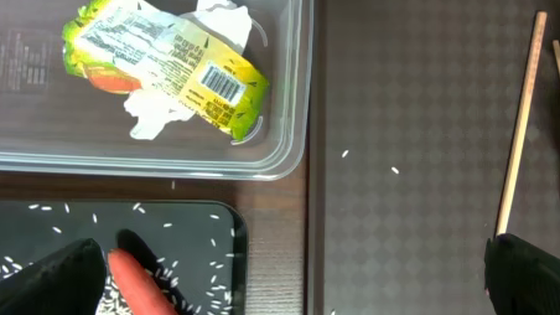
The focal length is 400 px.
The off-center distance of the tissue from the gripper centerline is 5.3 centimeters left.
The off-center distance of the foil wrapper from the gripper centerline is 8.6 centimeters left.
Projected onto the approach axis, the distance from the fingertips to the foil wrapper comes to 18.1 centimeters.
